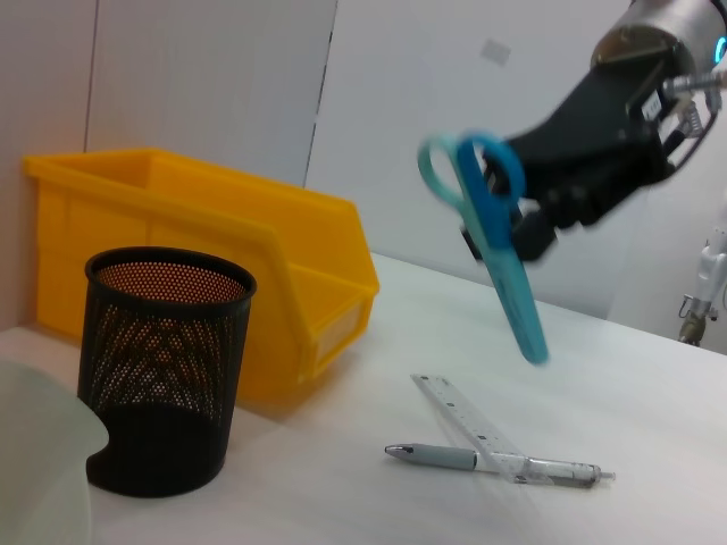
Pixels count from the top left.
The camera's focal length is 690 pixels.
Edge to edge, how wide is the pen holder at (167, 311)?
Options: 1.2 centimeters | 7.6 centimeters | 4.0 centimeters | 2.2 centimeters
7.6 centimeters
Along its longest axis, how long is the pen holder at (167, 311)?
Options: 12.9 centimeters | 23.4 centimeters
12.9 centimeters
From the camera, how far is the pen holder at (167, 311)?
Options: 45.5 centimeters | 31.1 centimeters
31.1 centimeters
